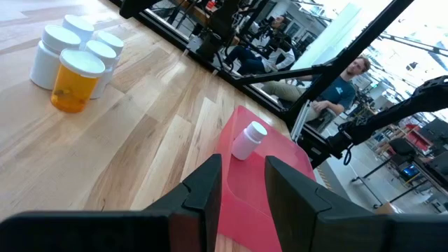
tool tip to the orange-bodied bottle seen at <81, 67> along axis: 16.2cm.
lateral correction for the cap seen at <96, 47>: Left.
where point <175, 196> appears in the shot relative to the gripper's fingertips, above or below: Below.
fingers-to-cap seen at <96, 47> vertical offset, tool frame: Up by 5.4cm.
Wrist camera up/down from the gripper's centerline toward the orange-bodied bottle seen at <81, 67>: Up.
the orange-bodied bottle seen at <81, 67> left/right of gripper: Left.
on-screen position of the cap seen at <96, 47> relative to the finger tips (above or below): Above.
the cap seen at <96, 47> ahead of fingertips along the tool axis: 21.2cm.
